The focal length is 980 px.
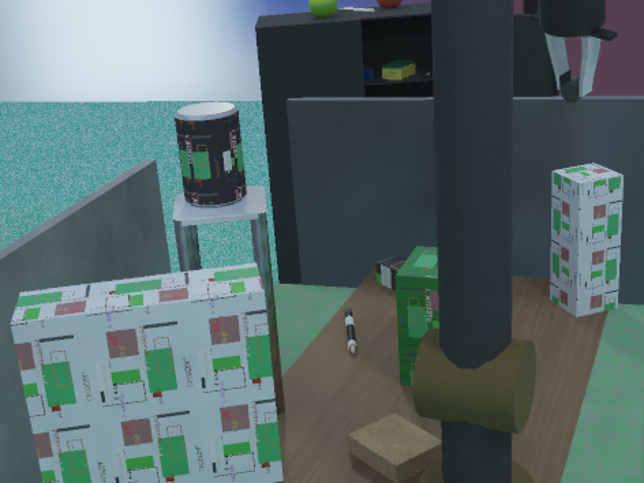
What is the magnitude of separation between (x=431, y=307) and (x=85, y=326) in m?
0.529

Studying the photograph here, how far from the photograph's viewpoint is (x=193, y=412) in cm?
81.9

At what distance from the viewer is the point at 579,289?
138.5 centimetres

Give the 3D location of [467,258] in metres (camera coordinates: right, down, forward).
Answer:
(0.128, 0.015, 0.867)

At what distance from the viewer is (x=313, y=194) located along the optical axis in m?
1.774

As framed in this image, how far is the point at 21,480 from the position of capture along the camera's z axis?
1.267 metres

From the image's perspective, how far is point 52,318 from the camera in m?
0.770

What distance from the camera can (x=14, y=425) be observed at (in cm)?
124.8

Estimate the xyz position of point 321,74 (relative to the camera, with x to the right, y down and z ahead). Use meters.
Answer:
(-0.002, -0.468, 2.756)

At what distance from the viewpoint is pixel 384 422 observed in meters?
1.125

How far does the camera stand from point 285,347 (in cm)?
137.6

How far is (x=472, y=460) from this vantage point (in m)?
0.939

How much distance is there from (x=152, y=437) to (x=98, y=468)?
0.175 ft

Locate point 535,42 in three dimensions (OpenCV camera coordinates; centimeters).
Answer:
(55.0, -51.2, 255.2)
